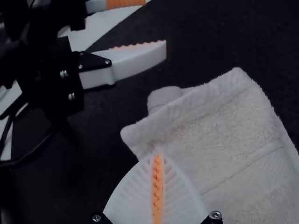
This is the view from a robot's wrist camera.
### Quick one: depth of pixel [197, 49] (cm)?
26.0

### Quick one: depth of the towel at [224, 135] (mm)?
179

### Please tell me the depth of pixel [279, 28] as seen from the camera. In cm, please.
21.4

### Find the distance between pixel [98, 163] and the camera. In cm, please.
26.0

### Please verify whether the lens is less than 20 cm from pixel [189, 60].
no

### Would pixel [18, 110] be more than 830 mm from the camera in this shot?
no

